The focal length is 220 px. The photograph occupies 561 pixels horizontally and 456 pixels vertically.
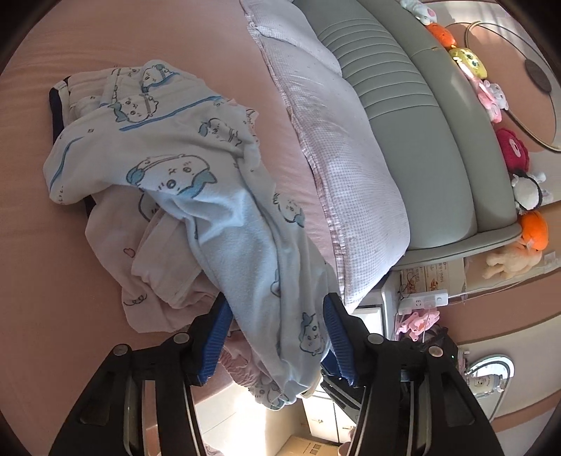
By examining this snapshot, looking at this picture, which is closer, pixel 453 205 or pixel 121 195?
pixel 121 195

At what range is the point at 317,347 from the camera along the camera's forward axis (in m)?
0.141

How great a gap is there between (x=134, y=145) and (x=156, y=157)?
23 millimetres

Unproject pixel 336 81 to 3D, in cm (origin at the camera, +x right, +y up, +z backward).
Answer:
(17.5, 47.6, -50.2)

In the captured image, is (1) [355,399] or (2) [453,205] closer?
(1) [355,399]

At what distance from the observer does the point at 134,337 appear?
11.3 centimetres

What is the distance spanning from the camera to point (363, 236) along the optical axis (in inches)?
13.40

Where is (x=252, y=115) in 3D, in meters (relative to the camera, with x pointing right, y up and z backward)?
(-0.034, 0.163, -0.248)

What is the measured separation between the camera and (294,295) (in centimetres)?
13.1

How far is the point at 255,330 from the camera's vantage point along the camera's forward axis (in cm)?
11.2

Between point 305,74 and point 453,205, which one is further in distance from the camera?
point 453,205

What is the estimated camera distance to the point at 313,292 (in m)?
0.139

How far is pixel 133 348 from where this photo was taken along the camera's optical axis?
0.360ft

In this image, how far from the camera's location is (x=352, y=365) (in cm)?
7.0

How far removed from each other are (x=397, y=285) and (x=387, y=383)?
67.5 cm

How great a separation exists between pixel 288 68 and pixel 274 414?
3.945 ft

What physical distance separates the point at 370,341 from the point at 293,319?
61 millimetres

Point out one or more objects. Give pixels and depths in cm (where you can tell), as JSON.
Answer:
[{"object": "pink bed", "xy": [42, 281]}, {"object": "checked pillow", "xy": [344, 158], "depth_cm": 34.8}, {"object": "pale pink garment", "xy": [158, 267], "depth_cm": 10.2}, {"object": "grey-green padded headboard", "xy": [421, 123], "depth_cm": 50.4}, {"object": "light-blue garment", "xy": [168, 147], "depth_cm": 10.8}]
